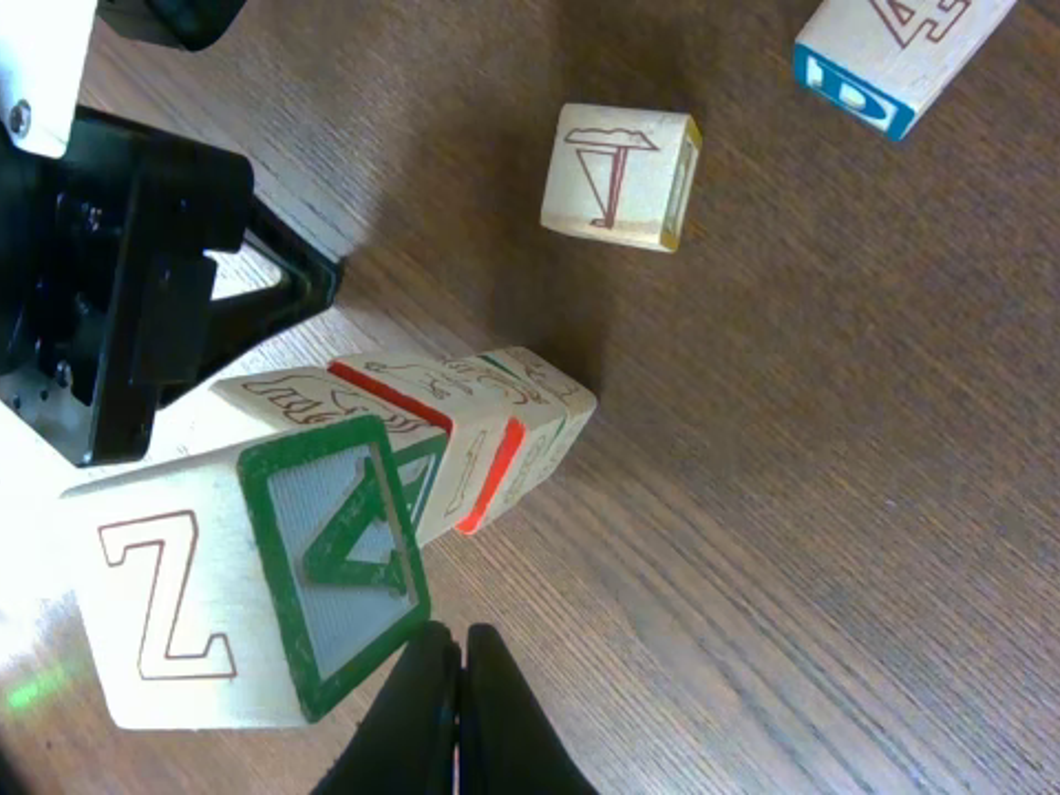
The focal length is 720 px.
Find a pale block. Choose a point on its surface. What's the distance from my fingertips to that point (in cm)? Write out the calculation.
Where the fingertips would meet: pixel (451, 659), depth: about 9.5 cm
Pale block: pixel (623, 151), depth: about 16.8 cm
Ahead = object depth - fingertip depth = 16.8 - 9.5 = 7.3 cm
Right of the fingertips: about 4.0 cm
Down from the fingertips: about -9.2 cm
Total distance = sqrt(ahead^2 + right^2 + down^2) = sqrt(7.3^2 + 4.0^2 + (-9.2)^2) = 12.4 cm
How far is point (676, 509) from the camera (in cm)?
20.3
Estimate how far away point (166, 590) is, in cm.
7.8
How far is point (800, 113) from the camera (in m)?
0.178
